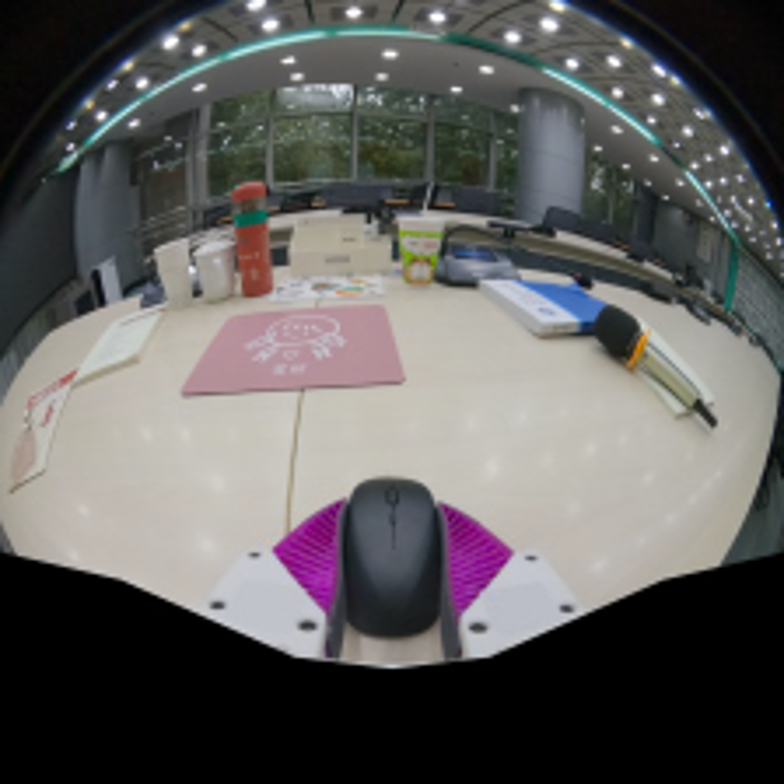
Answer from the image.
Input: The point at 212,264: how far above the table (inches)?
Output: 3.2 inches
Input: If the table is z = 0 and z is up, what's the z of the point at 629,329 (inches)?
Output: 2.3 inches
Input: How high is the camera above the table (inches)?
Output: 7.5 inches
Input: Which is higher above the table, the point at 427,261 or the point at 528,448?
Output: the point at 427,261
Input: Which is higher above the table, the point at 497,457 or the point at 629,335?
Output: the point at 629,335
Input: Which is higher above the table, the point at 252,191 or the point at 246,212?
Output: the point at 252,191
